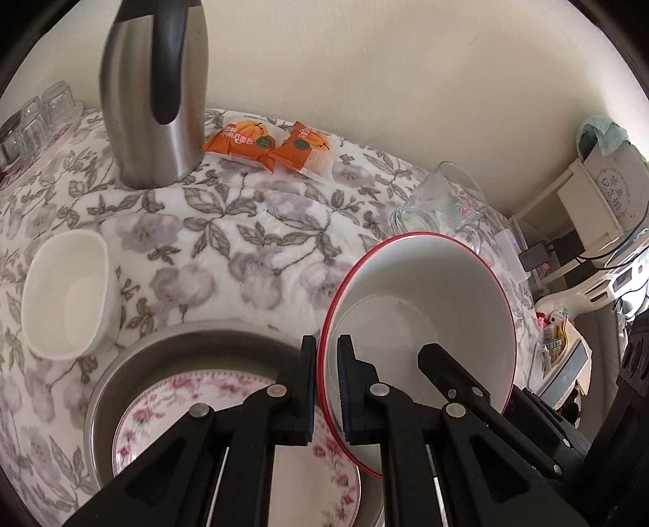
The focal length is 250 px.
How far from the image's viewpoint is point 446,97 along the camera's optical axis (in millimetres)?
315

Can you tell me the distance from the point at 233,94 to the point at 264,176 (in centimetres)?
21.8

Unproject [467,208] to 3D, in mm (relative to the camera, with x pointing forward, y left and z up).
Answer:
(228, -155, 76)

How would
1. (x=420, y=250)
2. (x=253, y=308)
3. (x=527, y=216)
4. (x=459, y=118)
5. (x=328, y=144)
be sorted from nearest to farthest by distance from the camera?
(x=420, y=250) → (x=253, y=308) → (x=328, y=144) → (x=459, y=118) → (x=527, y=216)

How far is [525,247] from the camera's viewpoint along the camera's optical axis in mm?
479

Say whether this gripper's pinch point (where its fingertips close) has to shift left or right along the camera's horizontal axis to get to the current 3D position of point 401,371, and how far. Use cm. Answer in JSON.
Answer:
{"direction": "right", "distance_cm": 5.0}

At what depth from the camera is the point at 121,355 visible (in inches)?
4.94

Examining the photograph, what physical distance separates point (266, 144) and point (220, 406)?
0.947 ft

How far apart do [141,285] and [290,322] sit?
153 mm

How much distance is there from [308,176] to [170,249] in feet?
0.611

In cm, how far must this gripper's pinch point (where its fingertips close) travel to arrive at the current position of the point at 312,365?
3.7

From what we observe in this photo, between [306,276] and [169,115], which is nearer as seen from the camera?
[169,115]

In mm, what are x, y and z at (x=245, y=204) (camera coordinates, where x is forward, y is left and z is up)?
(256, 86, 82)

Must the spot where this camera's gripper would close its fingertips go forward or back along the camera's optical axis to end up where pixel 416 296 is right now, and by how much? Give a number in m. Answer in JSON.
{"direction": "forward", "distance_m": 0.021}

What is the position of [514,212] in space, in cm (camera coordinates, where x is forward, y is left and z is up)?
(54.1, -54.7, 19.0)

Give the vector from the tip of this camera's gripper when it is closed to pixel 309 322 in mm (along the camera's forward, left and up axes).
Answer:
(106, 14, -7)

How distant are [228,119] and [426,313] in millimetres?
397

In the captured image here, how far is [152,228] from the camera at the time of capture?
215mm

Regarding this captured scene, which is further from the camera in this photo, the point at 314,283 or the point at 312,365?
the point at 314,283

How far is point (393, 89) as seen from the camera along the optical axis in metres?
0.322

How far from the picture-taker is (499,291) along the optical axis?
0.371ft

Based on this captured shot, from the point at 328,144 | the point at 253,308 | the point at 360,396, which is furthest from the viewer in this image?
the point at 328,144

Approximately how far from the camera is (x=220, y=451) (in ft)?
0.203

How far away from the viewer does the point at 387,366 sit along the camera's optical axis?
145 mm

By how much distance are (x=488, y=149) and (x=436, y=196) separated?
0.330 metres

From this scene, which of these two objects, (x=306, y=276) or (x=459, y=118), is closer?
(x=306, y=276)

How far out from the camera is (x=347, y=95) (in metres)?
0.341
